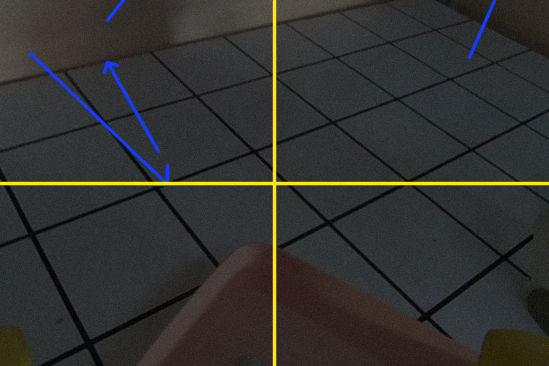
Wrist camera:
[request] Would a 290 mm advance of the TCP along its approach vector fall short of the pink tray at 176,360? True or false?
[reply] false
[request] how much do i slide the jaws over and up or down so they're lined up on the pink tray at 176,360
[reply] 43 mm left, then 157 mm down
